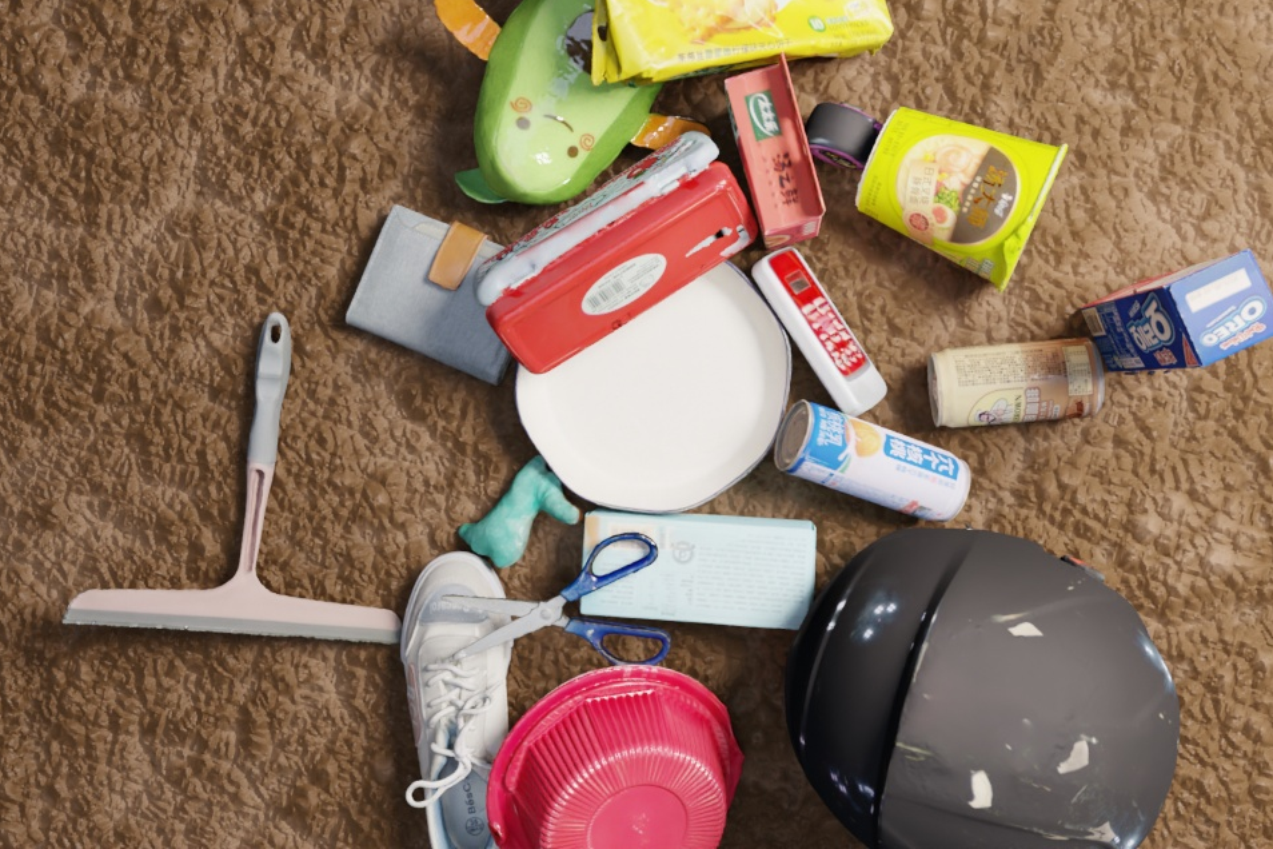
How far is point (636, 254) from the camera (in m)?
0.831
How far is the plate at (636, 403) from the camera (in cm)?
92.3
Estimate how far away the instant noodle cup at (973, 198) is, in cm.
87.7
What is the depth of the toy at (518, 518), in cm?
93.0
